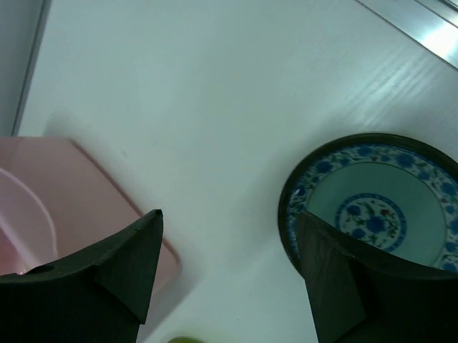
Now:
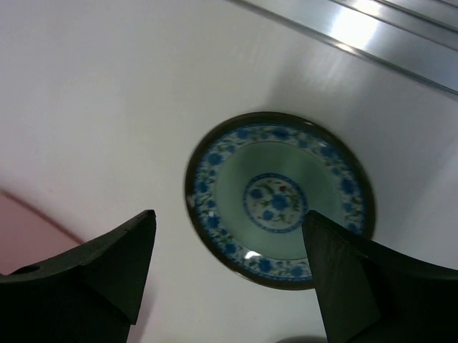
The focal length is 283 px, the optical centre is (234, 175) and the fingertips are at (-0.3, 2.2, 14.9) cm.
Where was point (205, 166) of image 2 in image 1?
[312, 171]
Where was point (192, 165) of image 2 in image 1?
[301, 167]
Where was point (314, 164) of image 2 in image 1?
[428, 197]
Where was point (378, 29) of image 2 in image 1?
out of view
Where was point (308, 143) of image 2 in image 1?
[431, 176]
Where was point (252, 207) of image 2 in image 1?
[344, 222]
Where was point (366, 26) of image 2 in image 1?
out of view
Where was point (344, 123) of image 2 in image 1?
out of view
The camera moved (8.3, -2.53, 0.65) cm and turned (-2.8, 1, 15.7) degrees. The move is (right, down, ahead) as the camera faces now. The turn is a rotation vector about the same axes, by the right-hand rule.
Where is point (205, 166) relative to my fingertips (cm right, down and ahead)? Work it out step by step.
Same point in image 1: (312, 171)
Lens distortion: small
Without the rotation = (312, 171) rotated by (2.8, -1, -15.7) degrees = (301, 137)
Disparity in x = 301 - 205 = 96 px
Pixels from centre = 301 - 234 = 67 px
Depth = (focal length × move right - pixels from centre × move ahead) / disparity = (283 × 8.3 - 67 × 0.65) / 96 = (2348.9 - 43.55) / 96 = 2305.35 / 96 = 24.0 cm
Right of the camera = (x - centre x) × depth / focal length = (205 - 234) × 24.0 / 283 = -2.5 cm
Down from the camera = (y - centre y) × depth / focal length = (166 - 175) × 24.0 / 283 = -0.8 cm
Offset = (right, down, depth) - fingertips = (-2.5, -0.8, 24.0) - (-0.3, 2.2, 14.9) = (-2.2, -3.0, 9.1) cm
Between the fingers? no
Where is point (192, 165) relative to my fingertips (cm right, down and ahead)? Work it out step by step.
Same point in image 1: (301, 167)
Lens distortion: small
Without the rotation = (301, 167) rotated by (2.8, -1, -15.7) degrees = (290, 136)
Disparity in x = 290 - 192 = 98 px
Pixels from centre = 290 - 234 = 56 px
Depth = (focal length × move right - pixels from centre × move ahead) / disparity = (283 × 8.3 - 56 × 0.65) / 98 = (2348.9 - 36.4) / 98 = 2312.5 / 98 = 23.6 cm
Right of the camera = (x - centre x) × depth / focal length = (192 - 234) × 23.6 / 283 = -3.5 cm
Down from the camera = (y - centre y) × depth / focal length = (165 - 175) × 23.6 / 283 = -0.8 cm
Offset = (right, down, depth) - fingertips = (-3.5, -0.8, 23.6) - (-0.3, 2.2, 14.9) = (-3.2, -3.0, 8.7) cm
Between the fingers? no
